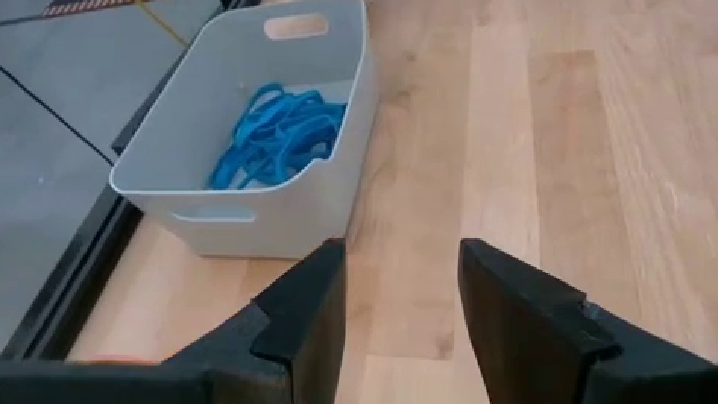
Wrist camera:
Question: Which is nearer to the camera, would you say: the pale blue-grey basket at pixel column 254, row 119 or the surface at column 404, row 331? Reply in plain English.
Answer: It looks like the surface at column 404, row 331 is nearer.

Question: how far between the pale blue-grey basket at pixel column 254, row 119 and the surface at column 261, row 274
Answer in centimetres. Reply in plain English.
Answer: Roughly 13 cm.

Question: The surface at column 85, row 254 or the surface at column 337, row 143, farther from camera? Reply in plain English.
Answer: My answer is the surface at column 85, row 254.

